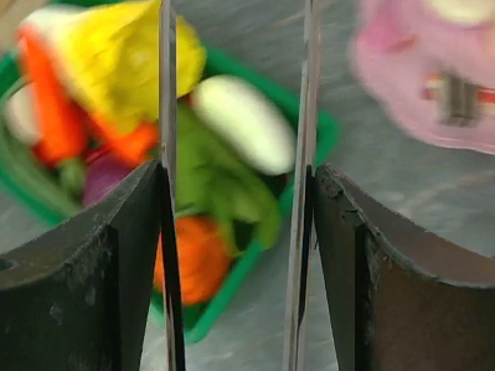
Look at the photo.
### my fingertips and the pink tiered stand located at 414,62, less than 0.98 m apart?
yes

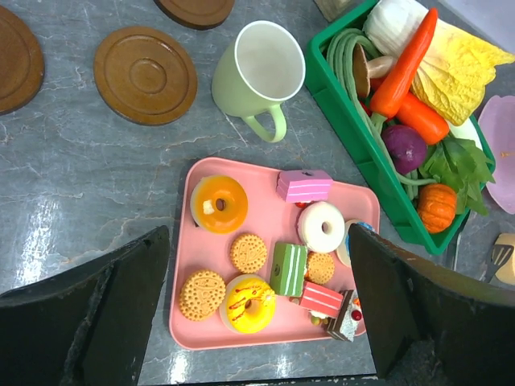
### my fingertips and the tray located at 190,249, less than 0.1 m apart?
no

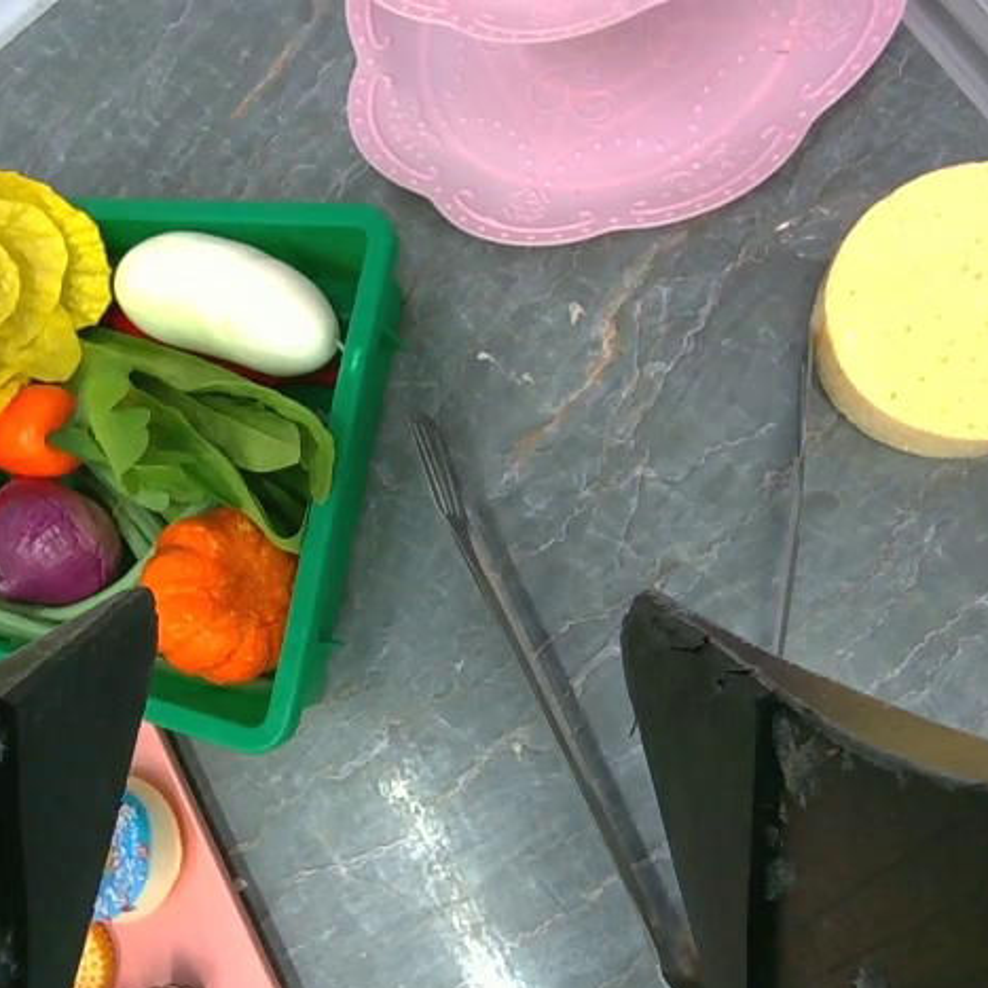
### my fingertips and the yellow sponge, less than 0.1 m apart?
no

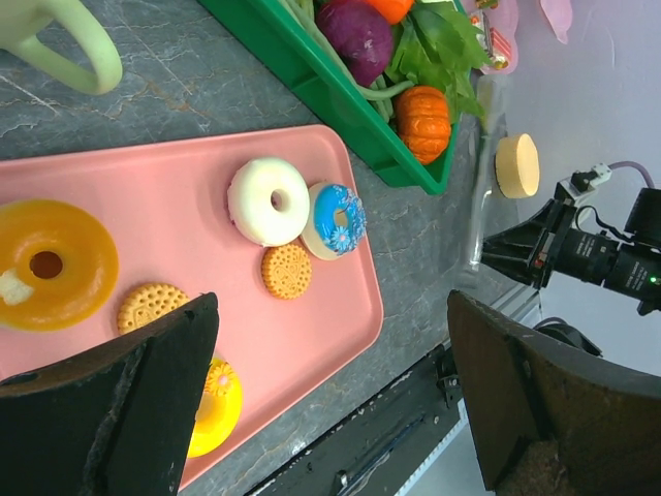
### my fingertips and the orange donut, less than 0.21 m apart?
yes

